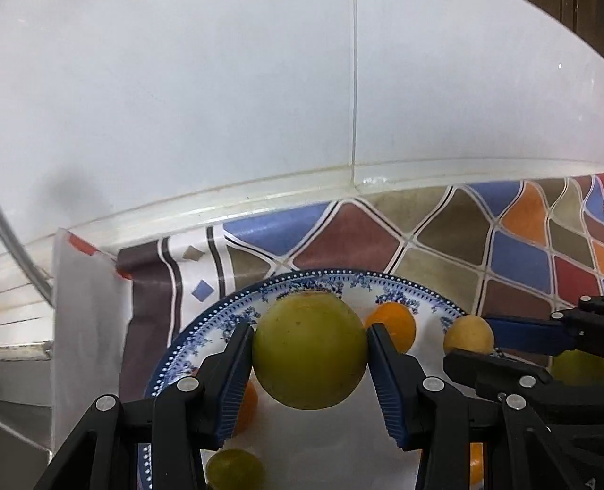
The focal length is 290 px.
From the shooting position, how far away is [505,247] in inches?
9.22

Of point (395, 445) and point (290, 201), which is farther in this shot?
point (290, 201)

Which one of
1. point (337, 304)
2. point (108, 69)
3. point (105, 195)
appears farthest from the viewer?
point (105, 195)

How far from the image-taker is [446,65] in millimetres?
182

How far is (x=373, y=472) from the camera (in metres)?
0.110

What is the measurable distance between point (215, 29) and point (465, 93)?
0.207 meters

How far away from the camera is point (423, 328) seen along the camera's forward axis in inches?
6.66

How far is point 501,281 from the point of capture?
0.662ft

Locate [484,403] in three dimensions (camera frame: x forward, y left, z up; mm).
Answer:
(63, -53, -46)

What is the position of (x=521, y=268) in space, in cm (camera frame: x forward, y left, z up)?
(21.1, -20.2, -1.9)

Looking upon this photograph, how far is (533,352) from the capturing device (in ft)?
0.354

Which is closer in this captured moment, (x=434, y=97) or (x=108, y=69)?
(x=108, y=69)

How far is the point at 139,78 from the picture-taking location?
5.78 inches

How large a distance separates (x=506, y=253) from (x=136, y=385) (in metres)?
0.322

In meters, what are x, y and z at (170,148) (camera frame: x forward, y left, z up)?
(0.185, 0.094, 0.070)

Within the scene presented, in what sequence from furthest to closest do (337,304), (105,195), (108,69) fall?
(105,195) → (108,69) → (337,304)

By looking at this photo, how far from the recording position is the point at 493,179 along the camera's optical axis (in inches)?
9.62

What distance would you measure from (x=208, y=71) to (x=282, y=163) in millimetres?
90

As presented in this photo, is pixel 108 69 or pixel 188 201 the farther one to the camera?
pixel 188 201

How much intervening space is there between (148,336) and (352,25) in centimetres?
26.0

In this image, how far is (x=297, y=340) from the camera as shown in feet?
0.304

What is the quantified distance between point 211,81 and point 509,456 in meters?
0.227

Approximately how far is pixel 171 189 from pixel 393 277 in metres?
0.178
